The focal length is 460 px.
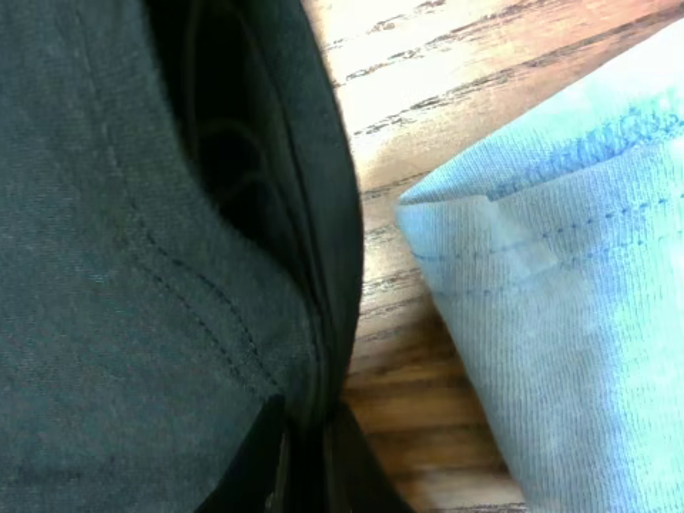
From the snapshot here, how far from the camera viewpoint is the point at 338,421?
8.0cm

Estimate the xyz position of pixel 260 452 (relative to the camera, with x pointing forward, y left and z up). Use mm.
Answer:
(68, 12, -29)

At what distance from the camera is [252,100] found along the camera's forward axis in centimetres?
9.0

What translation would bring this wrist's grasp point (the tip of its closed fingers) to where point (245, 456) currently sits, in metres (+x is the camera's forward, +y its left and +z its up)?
(-0.028, 0.006, 0.005)

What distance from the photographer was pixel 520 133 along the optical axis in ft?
0.276

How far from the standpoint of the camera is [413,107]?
3.48 inches

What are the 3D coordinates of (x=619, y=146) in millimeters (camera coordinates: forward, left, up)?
(82, -47, 19)

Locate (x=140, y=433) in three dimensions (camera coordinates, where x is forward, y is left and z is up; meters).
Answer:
(0.101, 0.046, -0.040)

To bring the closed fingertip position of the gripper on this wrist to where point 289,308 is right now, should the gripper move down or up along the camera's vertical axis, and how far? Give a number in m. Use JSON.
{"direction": "up", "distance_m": 0.024}

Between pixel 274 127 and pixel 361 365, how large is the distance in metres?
0.051

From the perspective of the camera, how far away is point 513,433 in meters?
0.089

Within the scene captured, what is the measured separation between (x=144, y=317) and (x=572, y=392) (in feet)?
0.279

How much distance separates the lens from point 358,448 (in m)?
0.070

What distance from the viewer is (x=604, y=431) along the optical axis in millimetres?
85

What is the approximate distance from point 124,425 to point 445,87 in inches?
3.87

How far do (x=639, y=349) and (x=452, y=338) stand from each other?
0.031 m

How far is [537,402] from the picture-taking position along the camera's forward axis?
0.284 ft

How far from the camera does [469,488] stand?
3.79 inches

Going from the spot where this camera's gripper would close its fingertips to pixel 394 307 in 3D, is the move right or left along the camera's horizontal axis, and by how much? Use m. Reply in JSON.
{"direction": "right", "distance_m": 0.018}

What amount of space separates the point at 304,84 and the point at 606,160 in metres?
0.055

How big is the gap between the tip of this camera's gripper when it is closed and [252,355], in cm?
1.8
